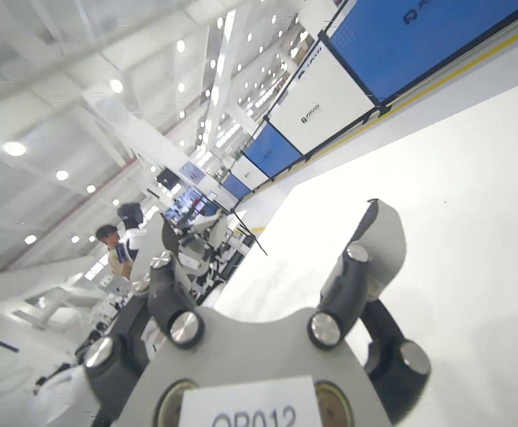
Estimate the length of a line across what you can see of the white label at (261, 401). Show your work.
Physical span ≈ 3.2 cm
Endpoints: (183, 401), (316, 401)
Span in pixels = 316 − 183 = 133 px
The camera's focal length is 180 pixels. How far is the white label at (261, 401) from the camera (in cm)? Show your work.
Depth = focal length × physical span / span in pixels = 180 × 3.2 / 133 = 4.3 cm
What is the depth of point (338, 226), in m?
0.392
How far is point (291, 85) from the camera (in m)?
2.435
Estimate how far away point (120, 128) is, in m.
3.865
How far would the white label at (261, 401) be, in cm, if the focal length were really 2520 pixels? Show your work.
Depth = focal length × physical span / span in pixels = 2520 × 3.2 / 133 = 60.6 cm
